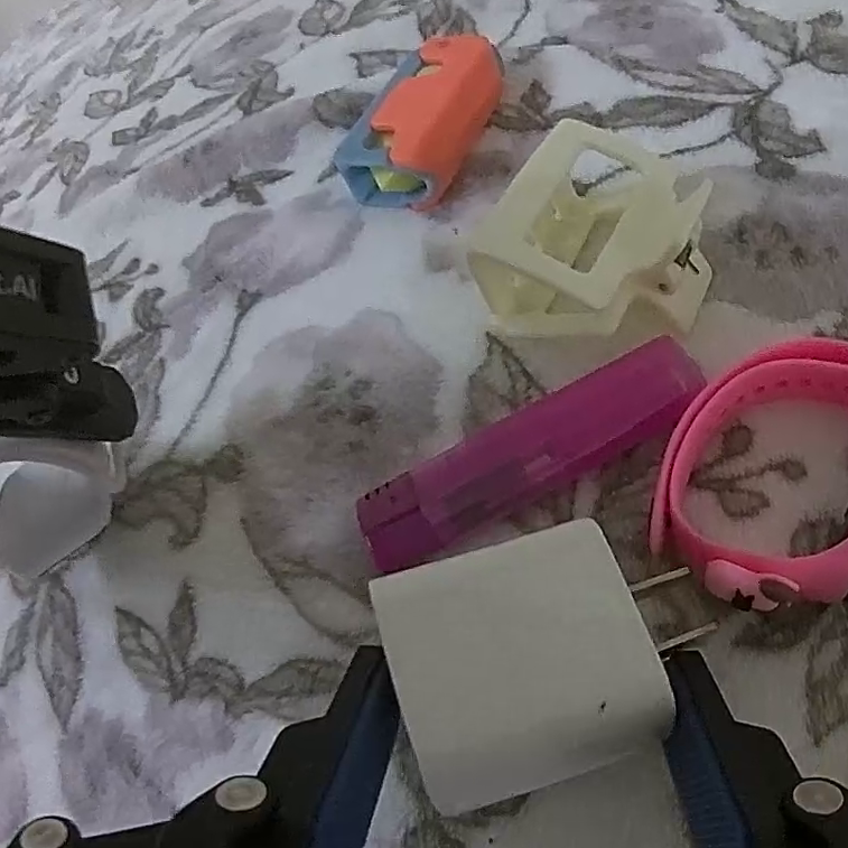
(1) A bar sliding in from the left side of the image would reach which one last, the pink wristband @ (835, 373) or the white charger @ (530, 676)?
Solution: the pink wristband
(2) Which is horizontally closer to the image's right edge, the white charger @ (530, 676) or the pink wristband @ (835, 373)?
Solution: the pink wristband
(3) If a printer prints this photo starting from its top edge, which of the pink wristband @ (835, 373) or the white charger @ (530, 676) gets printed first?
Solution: the pink wristband
